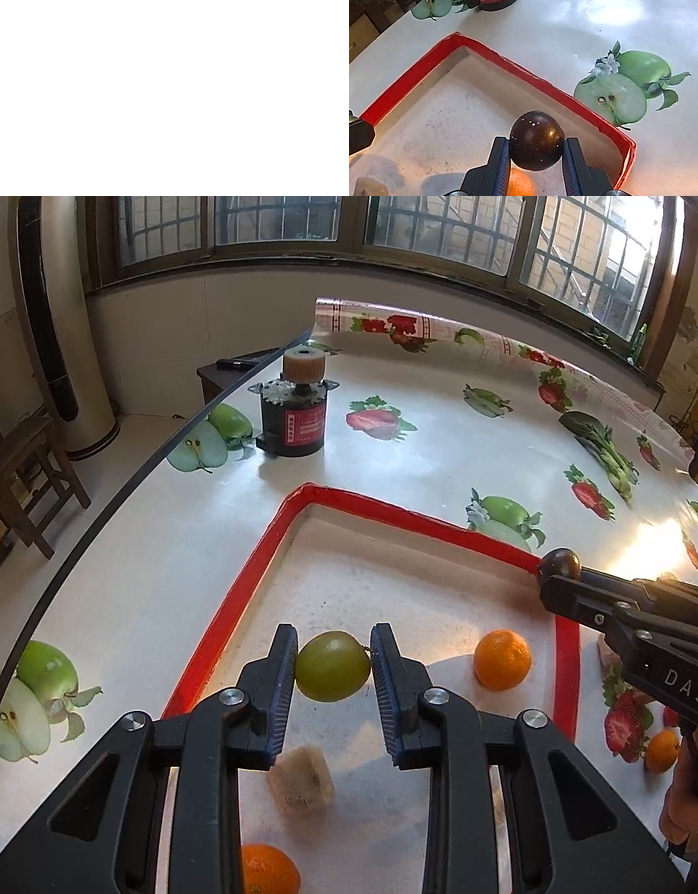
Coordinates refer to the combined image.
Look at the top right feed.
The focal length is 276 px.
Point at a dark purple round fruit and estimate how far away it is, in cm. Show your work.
Position in the image: (537, 140)
Opposite edges: (530, 170), (542, 111)
Span in pixels = √((542 - 530)² + (170 - 111)²) = 60 px
Physical span ≈ 2.8 cm
Depth = focal length · physical span / span in pixels = 276 · 2.8 / 60 = 12.9 cm
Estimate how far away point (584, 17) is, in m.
0.281
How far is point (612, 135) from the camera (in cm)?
16.7
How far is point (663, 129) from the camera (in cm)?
18.5
